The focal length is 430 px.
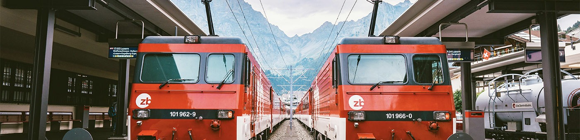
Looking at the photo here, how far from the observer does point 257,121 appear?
10008 mm

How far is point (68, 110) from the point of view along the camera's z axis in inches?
720

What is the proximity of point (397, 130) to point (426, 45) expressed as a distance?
4.89 ft

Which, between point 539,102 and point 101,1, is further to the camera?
point 539,102

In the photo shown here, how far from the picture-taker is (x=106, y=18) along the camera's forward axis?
38.5 feet

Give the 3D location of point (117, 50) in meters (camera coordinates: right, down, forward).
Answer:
(-4.46, -0.51, 11.14)

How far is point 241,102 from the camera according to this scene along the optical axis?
268 inches

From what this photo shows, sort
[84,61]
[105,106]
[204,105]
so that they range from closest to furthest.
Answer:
[204,105], [84,61], [105,106]

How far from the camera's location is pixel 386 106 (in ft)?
22.3

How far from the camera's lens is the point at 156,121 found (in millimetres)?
6613

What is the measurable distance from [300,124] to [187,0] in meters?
24.4

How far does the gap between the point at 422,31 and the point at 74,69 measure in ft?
47.2

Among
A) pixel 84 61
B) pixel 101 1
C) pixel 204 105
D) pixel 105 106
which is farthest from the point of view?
pixel 105 106

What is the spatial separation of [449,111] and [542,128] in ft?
21.4

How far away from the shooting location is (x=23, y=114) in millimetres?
14547

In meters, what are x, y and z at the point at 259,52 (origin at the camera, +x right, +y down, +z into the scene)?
(-2.20, -1.29, 31.16)

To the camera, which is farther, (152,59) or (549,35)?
(549,35)

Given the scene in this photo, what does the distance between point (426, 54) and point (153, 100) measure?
4408 mm

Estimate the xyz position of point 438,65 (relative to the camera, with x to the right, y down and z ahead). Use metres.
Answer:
(2.39, -0.08, 6.95)

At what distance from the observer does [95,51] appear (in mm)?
14883

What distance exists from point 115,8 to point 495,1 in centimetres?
832

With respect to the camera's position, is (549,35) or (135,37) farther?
(135,37)

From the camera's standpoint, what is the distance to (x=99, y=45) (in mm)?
14898
